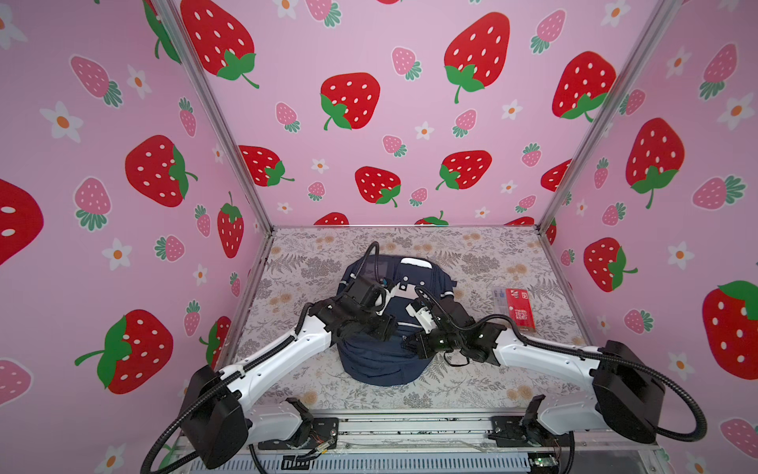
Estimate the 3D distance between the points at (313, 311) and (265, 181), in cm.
74.2
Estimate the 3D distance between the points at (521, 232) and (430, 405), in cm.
80.7
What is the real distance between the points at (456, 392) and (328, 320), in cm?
48.9
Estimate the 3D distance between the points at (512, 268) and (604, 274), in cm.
28.6
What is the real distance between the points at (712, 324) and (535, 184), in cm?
68.6
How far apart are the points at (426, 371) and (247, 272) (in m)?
0.781
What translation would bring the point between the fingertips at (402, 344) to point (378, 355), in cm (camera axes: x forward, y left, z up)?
-0.6, 6.7, -2.8
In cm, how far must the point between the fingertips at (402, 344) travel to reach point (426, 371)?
13.6
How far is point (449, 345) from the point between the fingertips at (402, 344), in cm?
15.8
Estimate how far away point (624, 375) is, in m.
0.478
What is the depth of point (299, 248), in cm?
117.5
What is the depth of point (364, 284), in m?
0.612
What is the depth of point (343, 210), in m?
1.222
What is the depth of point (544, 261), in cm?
113.2
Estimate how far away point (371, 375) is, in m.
0.799
